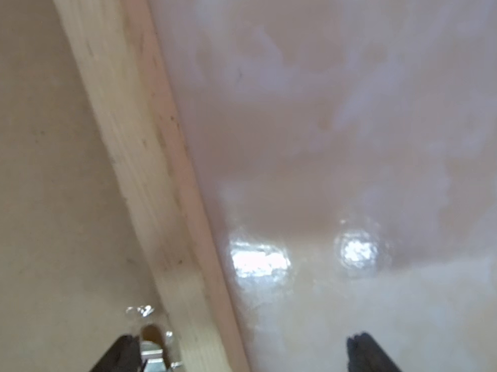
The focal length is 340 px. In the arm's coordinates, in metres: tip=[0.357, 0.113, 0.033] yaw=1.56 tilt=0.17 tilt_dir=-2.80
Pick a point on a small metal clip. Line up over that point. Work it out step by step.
Small metal clip: at (159, 368)
Spot straight below the gripper: (241, 296)
Error right in the picture ≈ -0.031 m
Error up in the picture ≈ -0.029 m
Picture right, in the arm's axes = (cos(yaw), sin(yaw)) = (cos(1.56), sin(1.56)) = (0.011, 1.000)
Picture up, in the arm's axes = (-sin(yaw), cos(yaw)) = (-1.000, 0.011)
Move = error right * picture right + error up * picture up = -0.031 * (0.011, 1.000) + (-0.029) * (-1.000, 0.011) = (0.029, -0.031) m
Goal = tip + move = (0.357, 0.113) + (0.029, -0.031) = (0.386, 0.082) m
Length of the move = sqrt(0.029^2 + (-0.031)^2) = 0.042 m
Lined up to begin with (within 0.02 m)? 0.042 >= 0.02, so no
